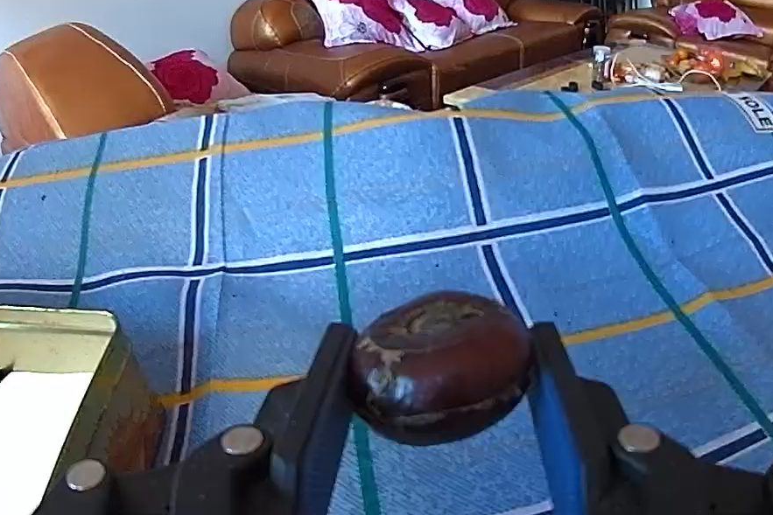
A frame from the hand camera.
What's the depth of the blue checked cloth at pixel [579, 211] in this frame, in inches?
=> 11.6 inches from the camera.
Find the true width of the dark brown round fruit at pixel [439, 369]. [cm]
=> It measures about 3.6 centimeters.
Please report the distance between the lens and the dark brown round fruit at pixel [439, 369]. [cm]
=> Roughly 9.6 centimeters from the viewpoint.
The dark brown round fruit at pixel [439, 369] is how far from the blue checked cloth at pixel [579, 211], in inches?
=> About 8.5 inches apart.
